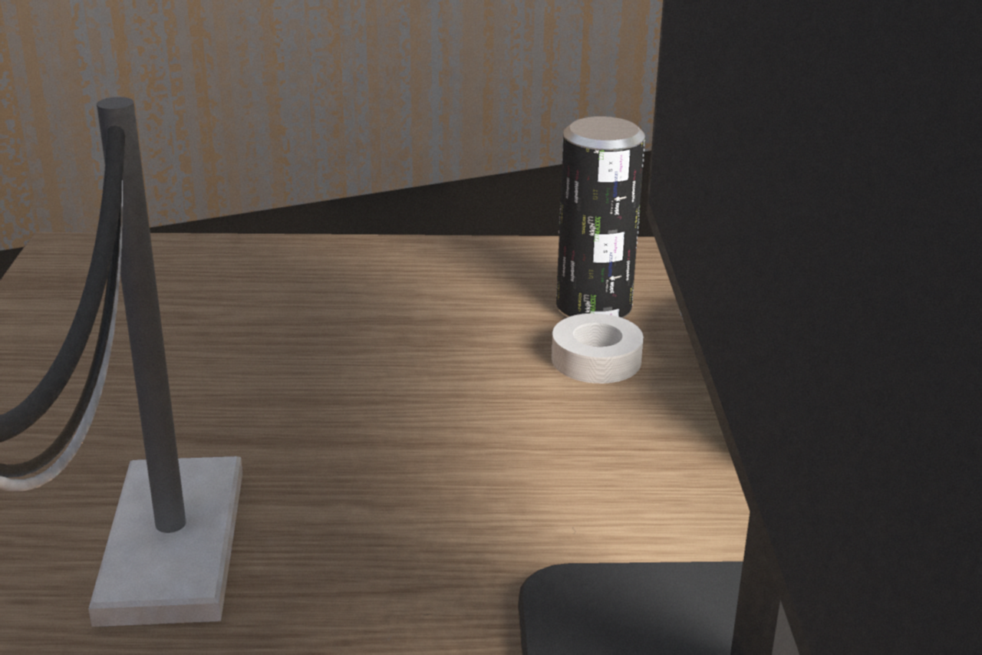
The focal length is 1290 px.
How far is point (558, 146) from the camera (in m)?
3.43
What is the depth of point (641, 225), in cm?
311.3
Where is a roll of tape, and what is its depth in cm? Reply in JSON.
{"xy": [597, 348], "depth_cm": 82.0}
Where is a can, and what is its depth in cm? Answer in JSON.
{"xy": [599, 216], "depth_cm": 84.3}
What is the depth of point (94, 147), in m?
2.93
